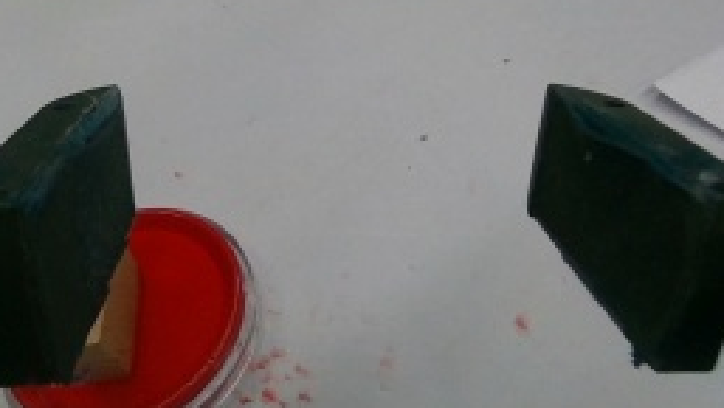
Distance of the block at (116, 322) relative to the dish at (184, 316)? Approximately 2.1 cm.
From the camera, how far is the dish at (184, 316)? Approximately 18.4 cm.
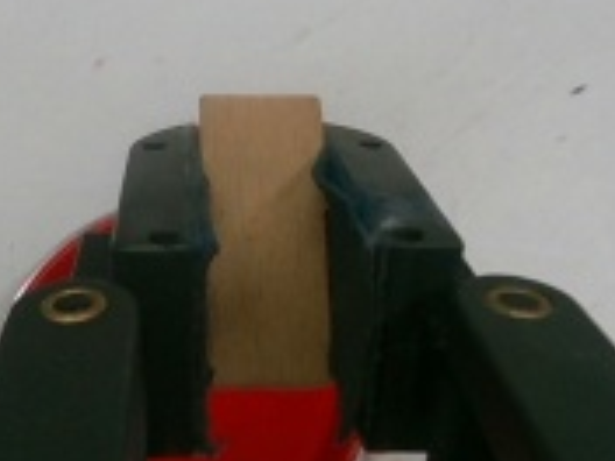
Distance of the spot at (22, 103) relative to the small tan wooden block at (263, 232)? Approximately 11.6 cm.
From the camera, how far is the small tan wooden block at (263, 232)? Approximately 10.1 cm.
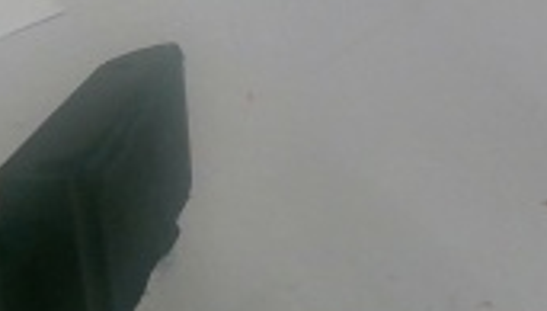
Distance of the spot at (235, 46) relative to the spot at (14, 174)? Approximately 15.8 cm.
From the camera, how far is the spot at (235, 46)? Approximately 22.3 cm.
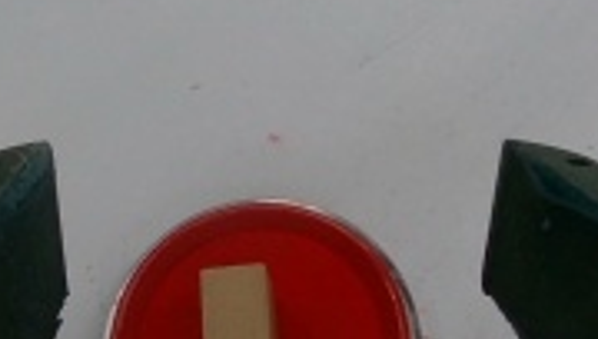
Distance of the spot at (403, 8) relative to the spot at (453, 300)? Approximately 9.8 cm.
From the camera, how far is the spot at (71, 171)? Approximately 22.2 cm.
